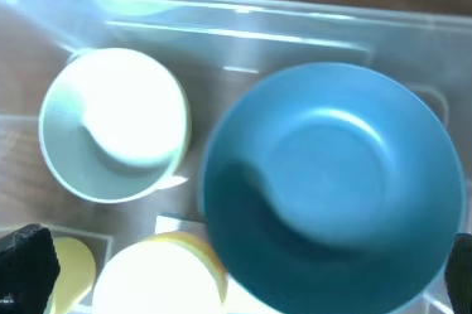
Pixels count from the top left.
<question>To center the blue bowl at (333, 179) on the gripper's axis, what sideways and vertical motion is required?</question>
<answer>7.0 cm right, then 11.2 cm down</answer>
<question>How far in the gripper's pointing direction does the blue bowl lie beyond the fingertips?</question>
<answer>~20.5 cm</answer>
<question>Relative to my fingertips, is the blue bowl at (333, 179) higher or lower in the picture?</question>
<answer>higher</answer>
